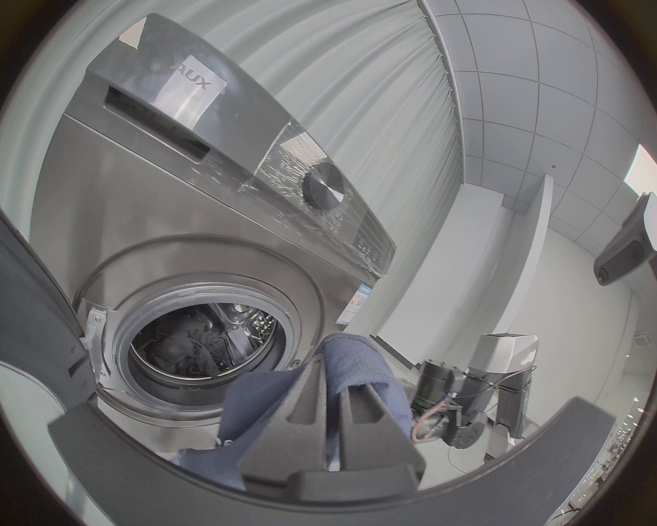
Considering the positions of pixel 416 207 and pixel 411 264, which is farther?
pixel 411 264

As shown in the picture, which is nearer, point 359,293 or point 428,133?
point 359,293

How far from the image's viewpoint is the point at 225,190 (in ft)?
0.490

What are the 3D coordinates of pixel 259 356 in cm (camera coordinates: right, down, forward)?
(-16.7, 22.8, 38.2)

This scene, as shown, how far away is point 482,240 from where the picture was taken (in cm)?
203.2

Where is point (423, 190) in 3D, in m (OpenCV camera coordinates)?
(0.933, -0.698, 1.534)

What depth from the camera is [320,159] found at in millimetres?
204

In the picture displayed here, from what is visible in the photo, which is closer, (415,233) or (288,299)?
(288,299)

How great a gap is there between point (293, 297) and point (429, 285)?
2522mm

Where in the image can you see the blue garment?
(356,362)

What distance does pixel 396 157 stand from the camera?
3.509ft

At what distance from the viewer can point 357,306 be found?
0.426 m

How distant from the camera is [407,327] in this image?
2.299 m

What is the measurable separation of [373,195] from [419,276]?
1.789m

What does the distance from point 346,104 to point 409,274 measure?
81.26 inches

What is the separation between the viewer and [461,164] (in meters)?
2.044

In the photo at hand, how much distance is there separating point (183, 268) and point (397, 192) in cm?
140.1

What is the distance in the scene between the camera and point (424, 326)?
219.3 centimetres
